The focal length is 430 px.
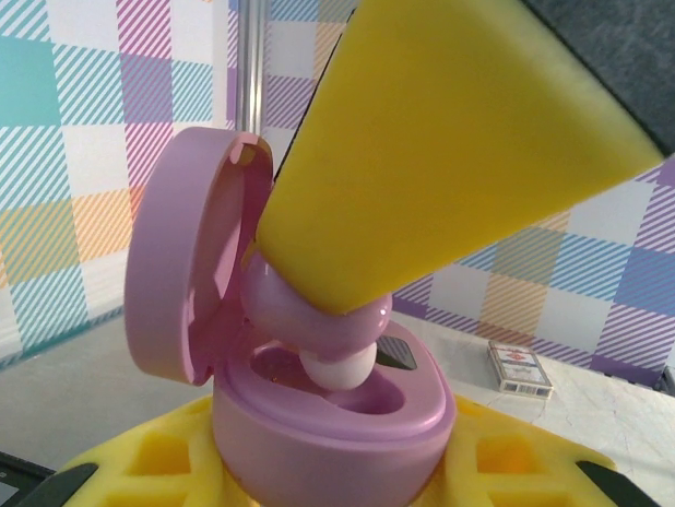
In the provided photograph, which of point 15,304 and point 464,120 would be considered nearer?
point 464,120

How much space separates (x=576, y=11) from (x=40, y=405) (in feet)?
1.731

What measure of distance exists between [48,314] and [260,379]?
0.587m

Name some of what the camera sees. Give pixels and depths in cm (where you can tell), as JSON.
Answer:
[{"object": "small card box", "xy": [520, 368], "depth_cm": 54.1}, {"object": "pink charging case", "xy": [327, 431], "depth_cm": 5.6}, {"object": "case lid", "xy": [190, 267]}]

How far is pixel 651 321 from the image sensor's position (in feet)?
2.017

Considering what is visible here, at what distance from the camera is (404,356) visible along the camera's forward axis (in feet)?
0.267

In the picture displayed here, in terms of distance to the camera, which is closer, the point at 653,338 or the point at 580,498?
the point at 580,498

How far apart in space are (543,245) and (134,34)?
0.647 metres

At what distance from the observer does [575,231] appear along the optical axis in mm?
627

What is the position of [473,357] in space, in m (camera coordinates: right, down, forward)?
(0.186, 0.143, 0.588)

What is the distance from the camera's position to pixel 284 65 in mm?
747

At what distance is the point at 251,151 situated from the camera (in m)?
0.083

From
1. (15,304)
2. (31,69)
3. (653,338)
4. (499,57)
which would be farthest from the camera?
(653,338)

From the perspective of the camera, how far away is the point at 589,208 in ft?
2.006

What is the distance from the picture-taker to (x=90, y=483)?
5.6 cm

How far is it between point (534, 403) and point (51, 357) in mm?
572

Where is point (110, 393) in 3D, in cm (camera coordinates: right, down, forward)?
(-24.1, 14.9, 44.7)

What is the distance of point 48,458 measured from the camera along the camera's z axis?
1.197 feet
